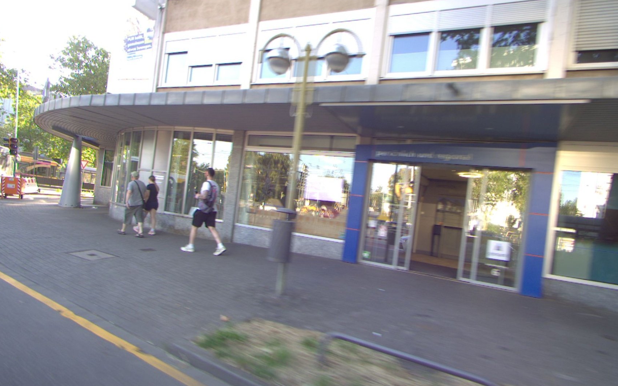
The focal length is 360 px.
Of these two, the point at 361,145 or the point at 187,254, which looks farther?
the point at 361,145

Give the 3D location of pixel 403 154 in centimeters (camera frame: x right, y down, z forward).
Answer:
(211, -81, 798)

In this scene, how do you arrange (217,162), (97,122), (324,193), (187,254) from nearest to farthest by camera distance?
(187,254), (324,193), (217,162), (97,122)

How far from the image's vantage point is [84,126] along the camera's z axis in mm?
13014

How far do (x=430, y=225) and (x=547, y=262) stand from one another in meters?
6.19

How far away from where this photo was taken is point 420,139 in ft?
26.4

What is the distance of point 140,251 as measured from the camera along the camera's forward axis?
8.00 m

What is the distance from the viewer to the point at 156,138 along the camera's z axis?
1116cm

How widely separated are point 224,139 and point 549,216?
8.38 meters

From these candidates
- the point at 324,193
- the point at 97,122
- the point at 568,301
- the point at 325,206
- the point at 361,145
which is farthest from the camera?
the point at 97,122

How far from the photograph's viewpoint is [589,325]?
5.34 meters

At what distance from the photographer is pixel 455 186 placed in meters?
12.7

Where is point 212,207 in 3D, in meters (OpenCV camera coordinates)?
(-2.11, 0.32, 7.90)

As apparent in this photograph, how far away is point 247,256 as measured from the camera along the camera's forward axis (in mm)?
8283

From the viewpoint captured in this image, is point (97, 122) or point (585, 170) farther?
point (97, 122)

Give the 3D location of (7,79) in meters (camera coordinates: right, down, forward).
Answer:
(-22.49, -8.11, 27.84)

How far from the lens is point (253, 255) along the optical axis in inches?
337

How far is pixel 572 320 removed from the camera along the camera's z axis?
5449 mm

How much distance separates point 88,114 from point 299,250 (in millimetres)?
7274

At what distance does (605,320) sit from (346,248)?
190 inches

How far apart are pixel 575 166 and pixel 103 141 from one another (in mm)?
17733

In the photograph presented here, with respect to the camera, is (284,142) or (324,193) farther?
(284,142)

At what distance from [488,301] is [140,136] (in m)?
11.5
